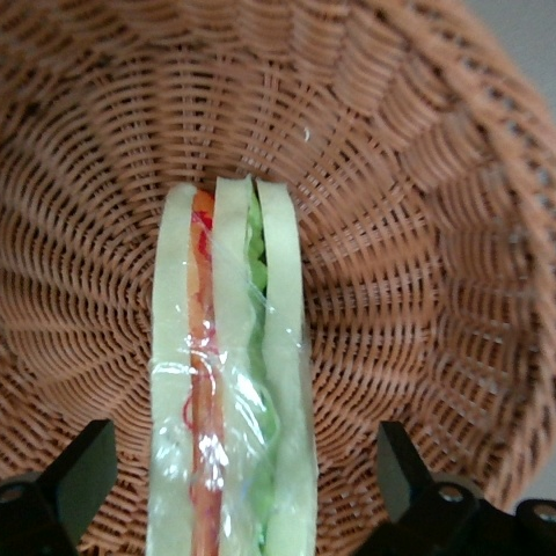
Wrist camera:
1. where's the wrapped sandwich at (232, 382) from the tool tip, lateral vertical and depth
Answer in a sentence.
Travel 0.1 in left, 1.1 in up and 0.9 in back.
